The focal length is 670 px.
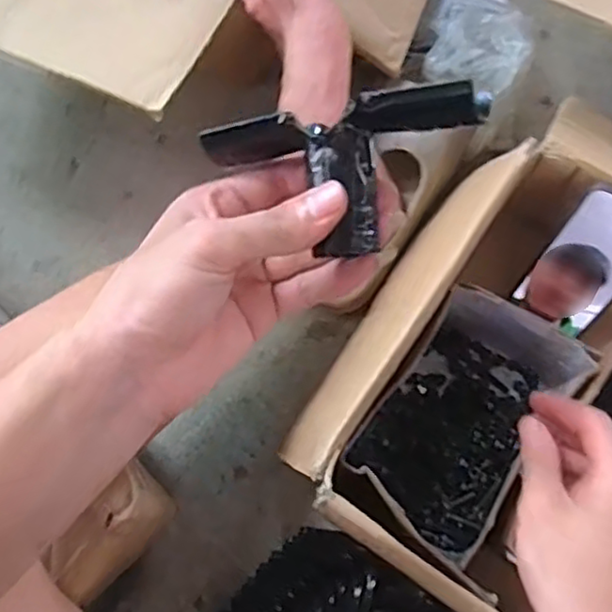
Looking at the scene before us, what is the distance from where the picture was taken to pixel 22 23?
51.6 cm

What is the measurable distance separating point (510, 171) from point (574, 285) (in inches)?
4.85

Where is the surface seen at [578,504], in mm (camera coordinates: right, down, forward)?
(145, 106, 348)

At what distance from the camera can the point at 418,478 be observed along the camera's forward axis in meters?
0.535

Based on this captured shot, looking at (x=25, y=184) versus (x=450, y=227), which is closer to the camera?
(x=450, y=227)

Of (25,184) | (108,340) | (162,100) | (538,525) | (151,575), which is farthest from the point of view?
(25,184)

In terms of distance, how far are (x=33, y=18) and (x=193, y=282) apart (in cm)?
35.6

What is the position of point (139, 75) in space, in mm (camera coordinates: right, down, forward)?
(-120, -167, 501)

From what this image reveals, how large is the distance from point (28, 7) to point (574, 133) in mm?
432

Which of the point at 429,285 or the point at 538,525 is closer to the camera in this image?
the point at 538,525

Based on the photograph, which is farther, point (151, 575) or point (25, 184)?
point (25, 184)

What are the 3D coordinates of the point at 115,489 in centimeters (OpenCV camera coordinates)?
(-13.4, 13.0, 47.4)

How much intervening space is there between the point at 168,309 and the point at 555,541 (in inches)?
9.14

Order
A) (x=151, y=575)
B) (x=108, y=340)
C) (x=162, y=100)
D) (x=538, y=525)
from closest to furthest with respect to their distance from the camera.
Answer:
(x=108, y=340), (x=538, y=525), (x=162, y=100), (x=151, y=575)

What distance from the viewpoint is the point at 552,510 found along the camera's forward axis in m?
0.352

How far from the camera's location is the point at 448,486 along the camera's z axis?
0.545 m

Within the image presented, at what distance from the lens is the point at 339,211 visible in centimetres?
28.1

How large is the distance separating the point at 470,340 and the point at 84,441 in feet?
1.255

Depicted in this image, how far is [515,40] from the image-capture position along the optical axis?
1.944ft

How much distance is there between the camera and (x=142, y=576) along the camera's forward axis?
0.569m

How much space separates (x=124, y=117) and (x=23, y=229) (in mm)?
144

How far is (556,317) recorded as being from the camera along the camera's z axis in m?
0.583

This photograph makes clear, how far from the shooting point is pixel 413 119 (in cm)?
27.5
